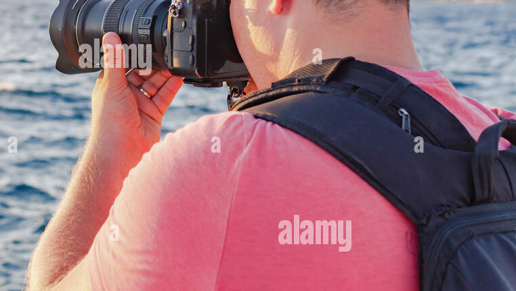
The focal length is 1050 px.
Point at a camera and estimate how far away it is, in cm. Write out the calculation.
Pixel: (152, 30)
Endpoints: (52, 22), (233, 36)
Apparent size = √((233 - 52)² + (36 - 22)²) = 182 px
Real size ≈ 21.1 cm
Distance from the camera = focal length · real size / apparent size = 1050 · 21.1 / 182 = 121.7 cm
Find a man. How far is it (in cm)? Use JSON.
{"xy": [242, 167], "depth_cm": 82.0}
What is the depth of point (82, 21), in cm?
135.2
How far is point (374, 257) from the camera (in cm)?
82.7
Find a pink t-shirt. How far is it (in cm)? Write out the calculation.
Pixel: (244, 233)
Endpoints: (89, 264), (508, 145)
Apparent size = √((508 - 89)² + (264 - 145)²) = 436 px
Real size ≈ 34.4 cm
Distance from the camera = focal length · real size / apparent size = 1050 · 34.4 / 436 = 82.8 cm
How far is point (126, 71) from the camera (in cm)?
122.1
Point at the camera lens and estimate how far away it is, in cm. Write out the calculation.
Pixel: (105, 18)
Endpoints: (48, 25), (164, 29)
Apparent size = √((164 - 48)² + (29 - 25)²) = 116 px
Real size ≈ 14.7 cm
Distance from the camera = focal length · real size / apparent size = 1050 · 14.7 / 116 = 133.1 cm
